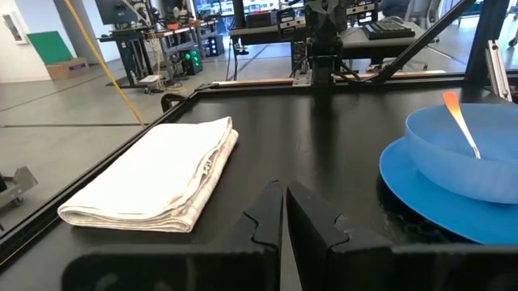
Q1. The gripper needs to line up with the translucent blue bowl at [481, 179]; what side-to-side move does that take?
1) right 8.1 inches
2) left 8.1 inches
A1. 1

Q2. Does the orange-handled metal spoon lie left or right of the jaws?
1) right
2) left
A2. 1

Q3. If the gripper moves 5.4 inches in the direction it points, is it still short of the orange-handled metal spoon, or not?
1) No
2) Yes
A3. 2

Q4. how far till the fingertips are even with the translucent blue bowl
1) 2.7 inches
2) 3.8 inches
3) 5.3 inches
A4. 3

